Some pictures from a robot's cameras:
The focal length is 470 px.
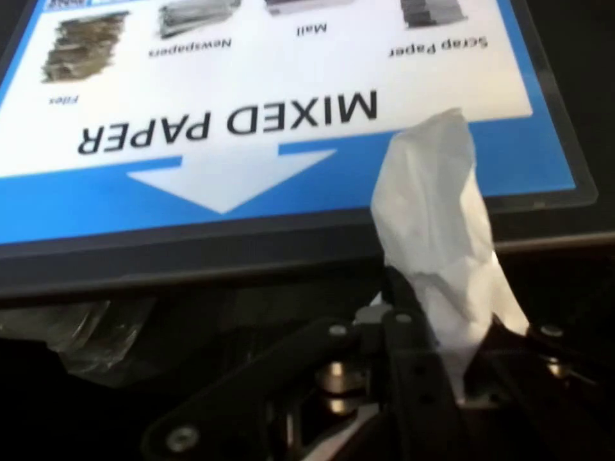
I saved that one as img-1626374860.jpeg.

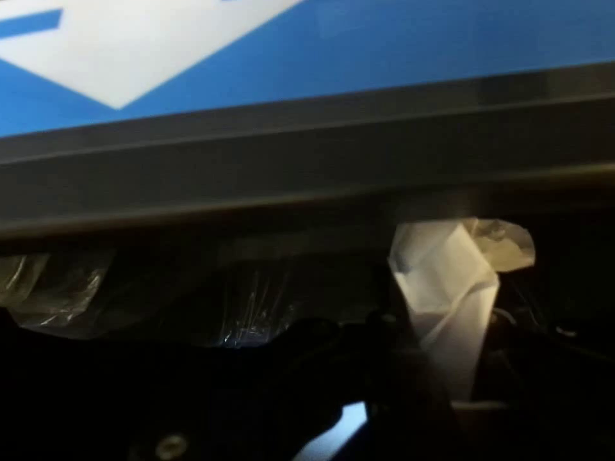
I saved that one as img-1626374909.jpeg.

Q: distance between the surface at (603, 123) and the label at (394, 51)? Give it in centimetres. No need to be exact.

4 centimetres

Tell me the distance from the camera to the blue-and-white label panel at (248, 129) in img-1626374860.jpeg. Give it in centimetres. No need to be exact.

22 centimetres

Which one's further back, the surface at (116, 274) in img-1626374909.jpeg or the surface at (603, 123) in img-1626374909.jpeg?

the surface at (116, 274) in img-1626374909.jpeg

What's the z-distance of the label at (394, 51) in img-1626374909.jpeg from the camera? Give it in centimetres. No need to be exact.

10 centimetres

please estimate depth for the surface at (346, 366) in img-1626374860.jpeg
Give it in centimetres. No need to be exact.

12 centimetres

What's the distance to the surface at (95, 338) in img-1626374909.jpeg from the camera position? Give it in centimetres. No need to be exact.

35 centimetres

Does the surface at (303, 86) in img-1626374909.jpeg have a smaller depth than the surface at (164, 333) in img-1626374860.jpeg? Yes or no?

yes

